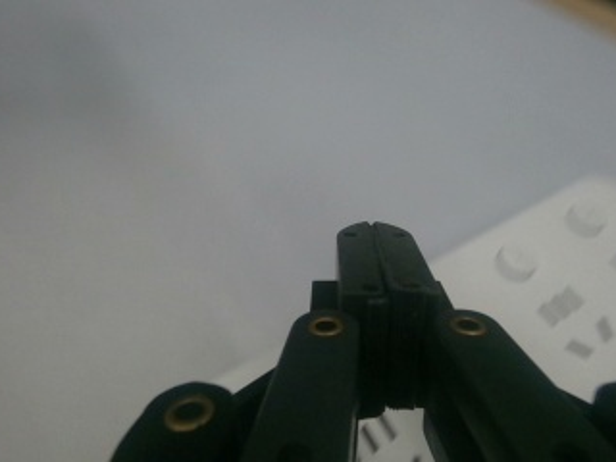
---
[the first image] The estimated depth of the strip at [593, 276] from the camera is 0.153 m.
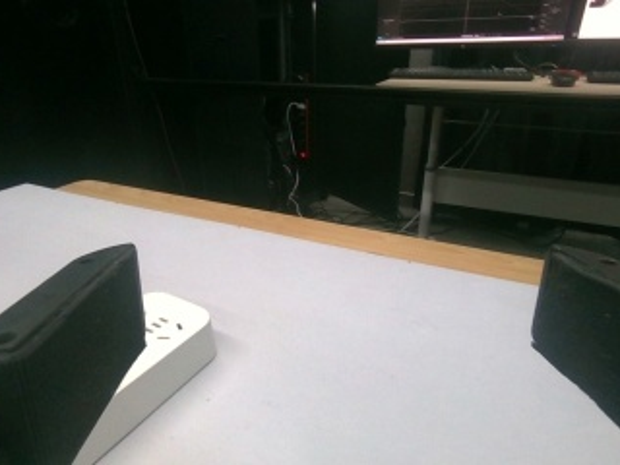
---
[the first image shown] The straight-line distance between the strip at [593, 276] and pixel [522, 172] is 0.081 m.
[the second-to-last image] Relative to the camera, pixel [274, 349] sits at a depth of 0.159 m.
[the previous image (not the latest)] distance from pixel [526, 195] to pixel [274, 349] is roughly 0.148 m
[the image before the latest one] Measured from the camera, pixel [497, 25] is 0.299 m away.
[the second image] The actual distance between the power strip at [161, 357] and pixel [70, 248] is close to 0.254 m.
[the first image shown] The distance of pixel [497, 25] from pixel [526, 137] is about 0.119 m.
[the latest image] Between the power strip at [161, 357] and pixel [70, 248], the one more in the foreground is the power strip at [161, 357].
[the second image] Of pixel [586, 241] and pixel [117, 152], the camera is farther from pixel [586, 241].
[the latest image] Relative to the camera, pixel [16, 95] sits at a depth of 1.114 m.
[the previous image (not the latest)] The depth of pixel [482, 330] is 0.069 m.
